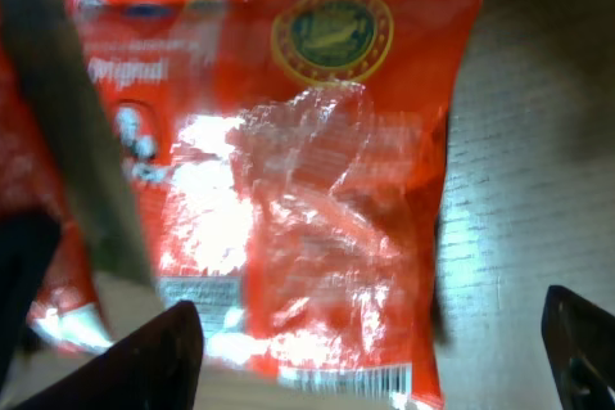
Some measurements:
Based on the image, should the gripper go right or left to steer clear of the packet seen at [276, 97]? right
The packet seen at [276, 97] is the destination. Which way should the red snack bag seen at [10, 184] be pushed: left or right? right
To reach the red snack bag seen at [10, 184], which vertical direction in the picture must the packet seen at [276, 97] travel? down
